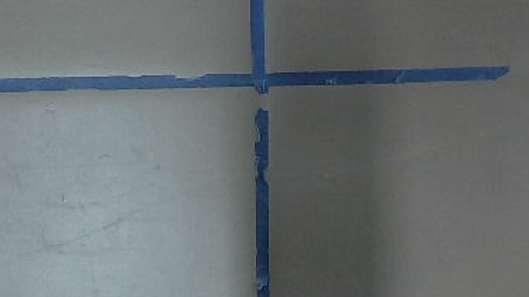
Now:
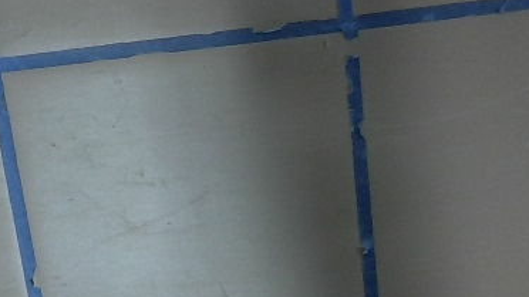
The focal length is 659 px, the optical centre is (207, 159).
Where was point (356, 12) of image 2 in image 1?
[267, 70]
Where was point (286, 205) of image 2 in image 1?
[192, 238]
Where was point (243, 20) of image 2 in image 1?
[167, 68]
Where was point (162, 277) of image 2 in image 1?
[73, 295]
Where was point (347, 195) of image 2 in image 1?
[248, 234]
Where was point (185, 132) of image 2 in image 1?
[106, 163]
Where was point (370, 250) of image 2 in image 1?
[265, 287]
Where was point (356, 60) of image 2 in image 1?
[265, 113]
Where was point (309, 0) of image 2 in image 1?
[226, 57]
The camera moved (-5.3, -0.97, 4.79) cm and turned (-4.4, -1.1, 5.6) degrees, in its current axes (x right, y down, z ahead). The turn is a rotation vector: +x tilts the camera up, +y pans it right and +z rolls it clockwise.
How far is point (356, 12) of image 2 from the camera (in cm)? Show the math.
Match in image 1: (267, 70)
Lens distortion: small
With the camera's turn undone = (267, 70) rotated by (4.4, 1.1, -5.6) degrees = (269, 12)
Shift in x = 269 - 356 = -87 px
Pixels from centre = 269 - 207 = 62 px
Depth = (focal length · move right - pixels from centre · move ahead) / shift = (659 · (-5.3) - 62 · 4.79) / (-87) = (-3492.7 - 296.98) / (-87) = -3789.68 / (-87) = 43.6 cm
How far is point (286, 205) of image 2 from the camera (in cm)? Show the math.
Match in image 1: (192, 238)
Lens distortion: small
With the camera's turn undone = (192, 238) rotated by (4.4, 1.1, -5.6) degrees = (210, 188)
Shift in x = 210 - 286 = -76 px
Pixels from centre = 210 - 207 = 3 px
Depth = (focal length · move right - pixels from centre · move ahead) / shift = (659 · (-5.3) - 3 · 4.79) / (-76) = (-3492.7 - 14.37) / (-76) = -3507.07 / (-76) = 46.1 cm
